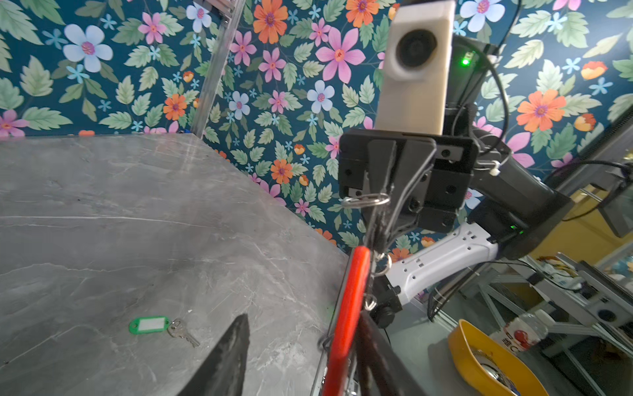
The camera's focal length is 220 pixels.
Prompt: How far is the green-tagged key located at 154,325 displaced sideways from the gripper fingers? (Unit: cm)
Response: left 21.2

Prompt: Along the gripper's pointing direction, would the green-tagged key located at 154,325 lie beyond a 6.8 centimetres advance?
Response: yes

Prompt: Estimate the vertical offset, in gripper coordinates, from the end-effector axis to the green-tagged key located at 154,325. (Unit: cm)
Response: down 20.6

